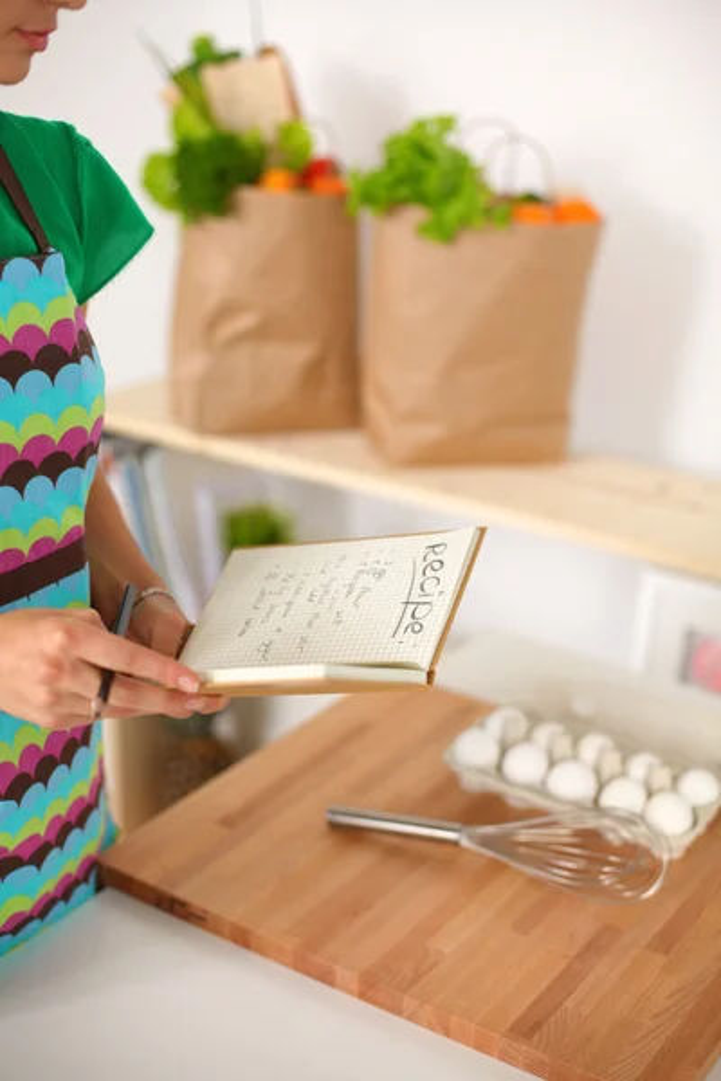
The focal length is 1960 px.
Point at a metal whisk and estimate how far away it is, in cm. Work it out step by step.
Location: (547, 847)
Endpoints: (327, 815), (666, 865)
Size in the image = sqrt((666 - 327)^2 + (865 - 815)^2) = 343 px
True size: about 29.8 cm
Depth = focal length * true size / size in the image = 1960 * 29.8 / 343 = 170.3 cm
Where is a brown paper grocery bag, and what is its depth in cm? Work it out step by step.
Location: (473, 341)
Endpoints: (424, 463), (518, 226)
Size in the image = sqrt((518 - 424)^2 + (463 - 226)^2) = 255 px
True size: about 28.1 cm
Depth = focal length * true size / size in the image = 1960 * 28.1 / 255 = 216.0 cm
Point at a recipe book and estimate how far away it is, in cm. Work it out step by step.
Location: (332, 615)
Endpoints: (181, 654), (465, 582)
Size in the image = sqrt((465 - 181)^2 + (654 - 582)^2) = 293 px
True size: about 21.7 cm
Depth = focal length * true size / size in the image = 1960 * 21.7 / 293 = 145.2 cm
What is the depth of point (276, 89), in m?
2.257
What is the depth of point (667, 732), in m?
1.915
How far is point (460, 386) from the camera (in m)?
2.171
